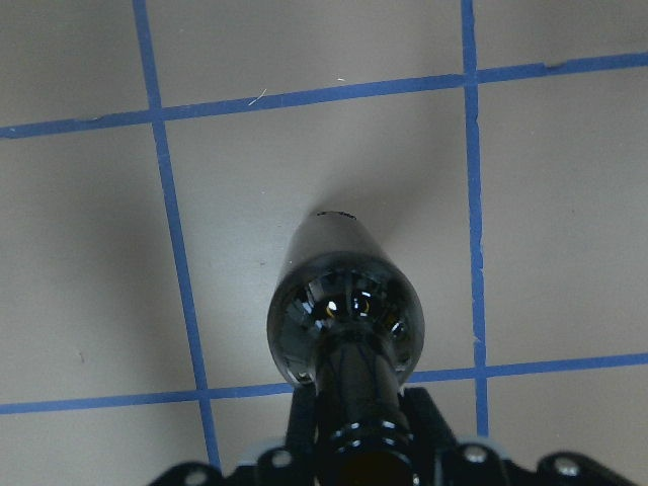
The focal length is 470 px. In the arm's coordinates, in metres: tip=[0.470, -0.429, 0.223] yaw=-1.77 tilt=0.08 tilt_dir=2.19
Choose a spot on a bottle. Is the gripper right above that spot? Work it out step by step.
Bottle: at (345, 314)
Where the gripper would land: (357, 271)
Offset right in the picture ≈ -0.006 m
Offset up in the picture ≈ 0.024 m (measured parallel to the ground, though from here the point appears below the landing spot)
Picture right, in the arm's axes = (cos(yaw), sin(yaw)) = (cos(-1.77), sin(-1.77)) = (-0.198, -0.980)
Picture up, in the arm's axes = (-sin(yaw), cos(yaw)) = (0.980, -0.198)
Move = offset right * picture right + offset up * picture up = -0.006 * (-0.198, -0.980) + 0.024 * (0.980, -0.198) = (0.025, 0.001) m
Goal = tip + move = (0.470, -0.429) + (0.025, 0.001) = (0.495, -0.428) m
Distance to move = sqrt(0.025^2 + 0.001^2) = 0.025 m
Lined up (within 0.02 m)? 0.025 >= 0.02, so no
